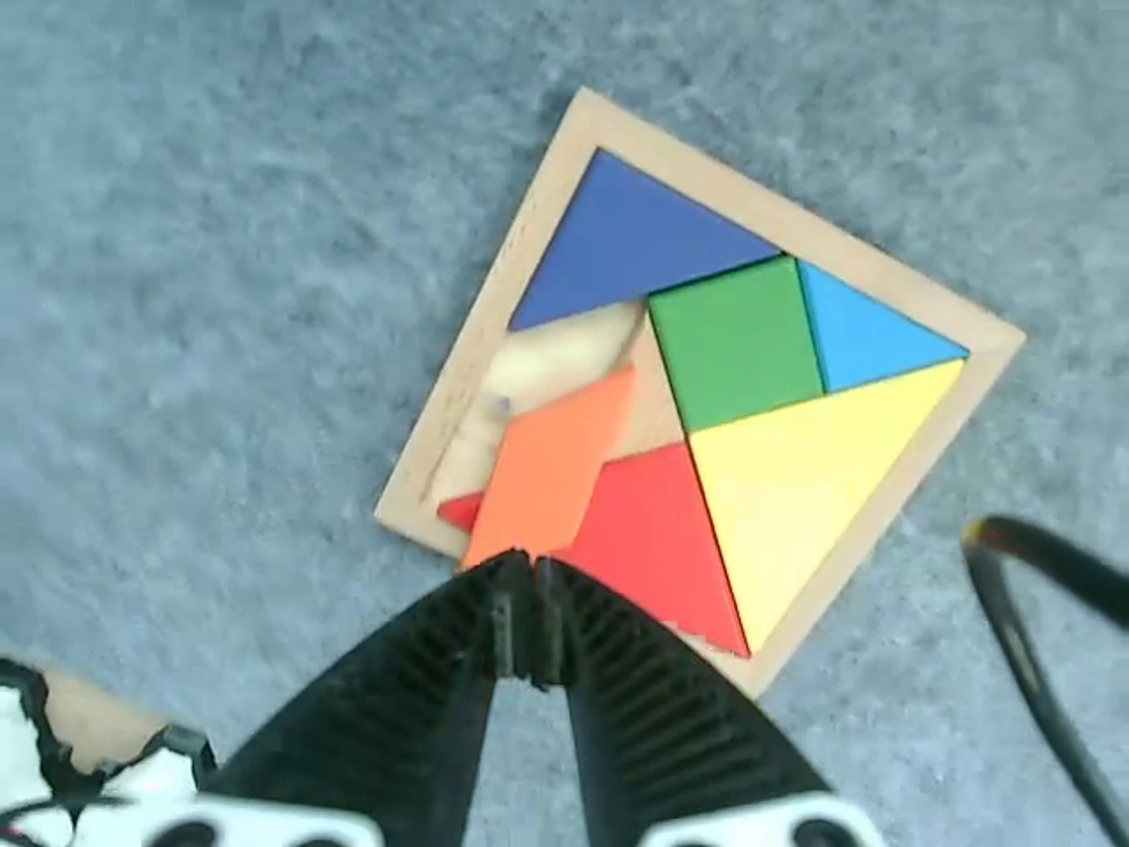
Query: In this photo, which way should my eyes move to go from the yellow triangle at <803, 486> to the orange parallelogram, left or right?
Result: left
Query: Wiping the photo from its left edge toward its right edge, which gets reached sooner, the dark blue triangle at <618, 239> or the light blue triangle at <863, 337>?
Result: the dark blue triangle
Query: If someone at the camera is told to take the rightmost of the two, which do they pick, the orange parallelogram or the yellow triangle at <803, 486>?
Result: the yellow triangle
Query: Is it wrong to say that the light blue triangle at <863, 337> sits left of the dark blue triangle at <618, 239> from the camera's point of view?
Result: yes
